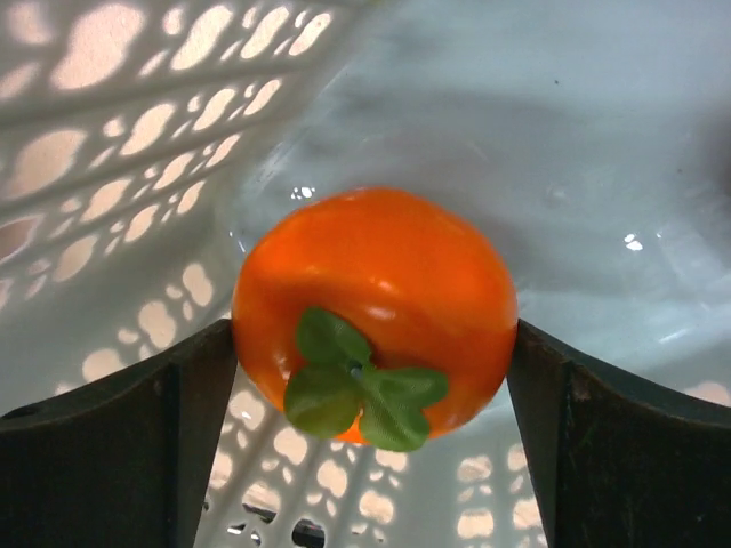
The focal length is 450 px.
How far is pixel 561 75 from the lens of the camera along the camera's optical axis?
12.2cm

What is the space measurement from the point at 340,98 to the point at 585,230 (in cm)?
8.9

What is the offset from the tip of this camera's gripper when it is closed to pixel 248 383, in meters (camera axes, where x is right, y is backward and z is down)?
(-0.043, -0.010, 0.021)

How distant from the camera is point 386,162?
0.148 meters

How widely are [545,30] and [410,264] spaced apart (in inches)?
2.85

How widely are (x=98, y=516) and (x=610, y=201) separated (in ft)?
0.485

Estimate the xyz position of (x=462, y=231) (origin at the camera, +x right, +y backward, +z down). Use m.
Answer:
(0.025, -0.126, -0.014)

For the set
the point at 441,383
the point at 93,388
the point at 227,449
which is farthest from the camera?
the point at 227,449

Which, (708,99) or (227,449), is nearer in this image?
(708,99)

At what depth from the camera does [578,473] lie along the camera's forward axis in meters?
0.091

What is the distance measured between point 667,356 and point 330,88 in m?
0.148

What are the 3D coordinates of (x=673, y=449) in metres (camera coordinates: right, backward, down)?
(0.042, -0.062, 0.024)

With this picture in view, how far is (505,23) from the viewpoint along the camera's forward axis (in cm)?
12.0

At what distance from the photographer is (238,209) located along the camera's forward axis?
17.0 centimetres

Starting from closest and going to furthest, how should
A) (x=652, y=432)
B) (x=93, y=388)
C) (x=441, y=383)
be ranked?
(x=652, y=432) < (x=93, y=388) < (x=441, y=383)

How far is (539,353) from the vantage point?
0.113 meters

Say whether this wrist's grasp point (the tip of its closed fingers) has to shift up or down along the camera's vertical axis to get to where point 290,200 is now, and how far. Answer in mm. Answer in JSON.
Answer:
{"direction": "up", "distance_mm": 45}

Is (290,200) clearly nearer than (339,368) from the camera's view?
No

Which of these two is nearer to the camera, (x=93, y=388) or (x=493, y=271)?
(x=93, y=388)

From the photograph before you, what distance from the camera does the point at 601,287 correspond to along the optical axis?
0.497 feet

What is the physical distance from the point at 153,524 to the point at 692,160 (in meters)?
0.162

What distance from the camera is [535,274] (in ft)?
0.507

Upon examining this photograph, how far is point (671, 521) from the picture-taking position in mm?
67

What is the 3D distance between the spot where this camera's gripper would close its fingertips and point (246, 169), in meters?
0.072

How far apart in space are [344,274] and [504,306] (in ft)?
0.150

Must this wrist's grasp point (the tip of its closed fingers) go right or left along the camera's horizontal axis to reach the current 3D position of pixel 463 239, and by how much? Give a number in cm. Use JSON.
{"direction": "right", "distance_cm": 2.6}

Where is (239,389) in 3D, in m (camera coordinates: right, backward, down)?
(-0.047, -0.157, 0.039)
